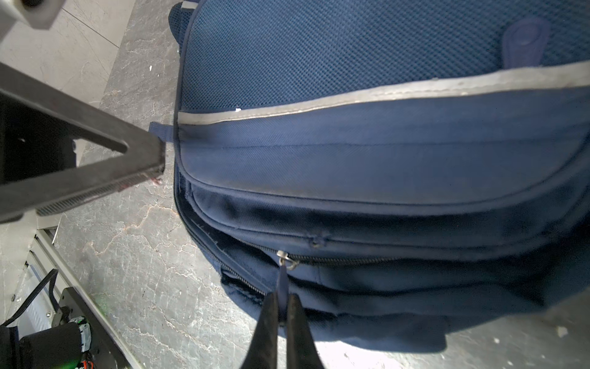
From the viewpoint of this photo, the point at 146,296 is 28.3 cm away.
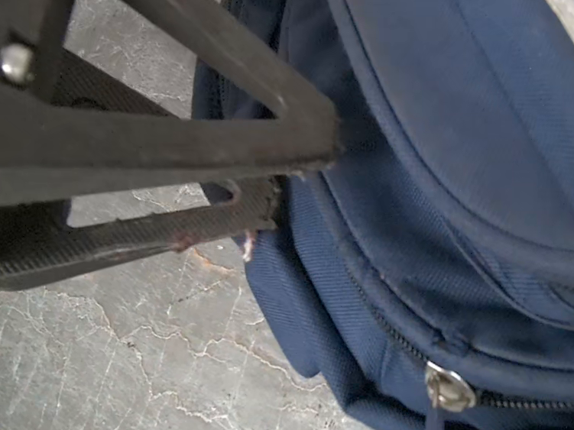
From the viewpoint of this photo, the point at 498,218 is 10.7 cm away.
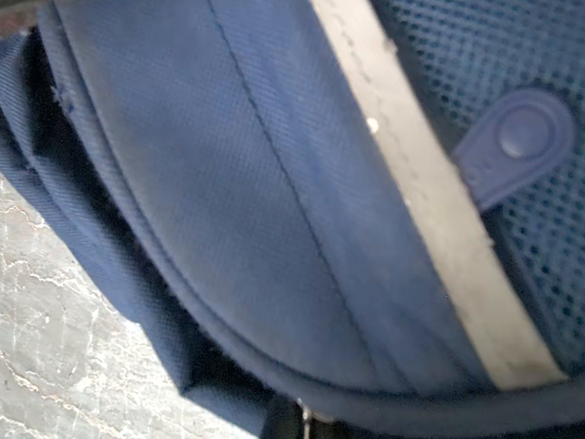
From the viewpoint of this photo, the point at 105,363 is 22.3 cm away.
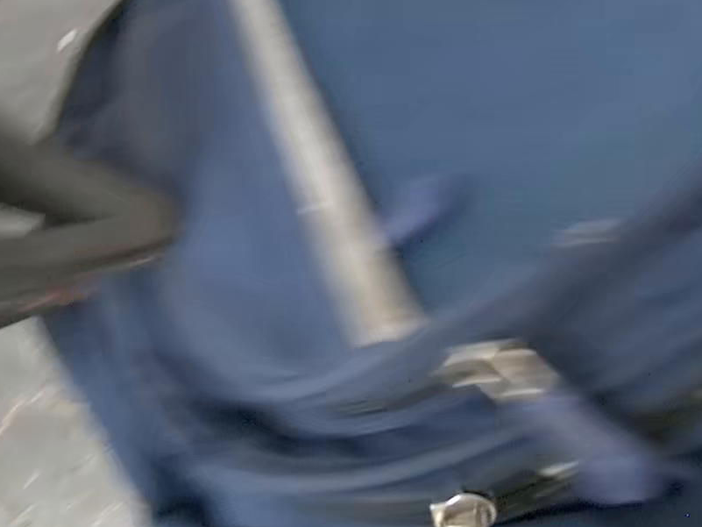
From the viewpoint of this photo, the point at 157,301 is 18.1 cm away.
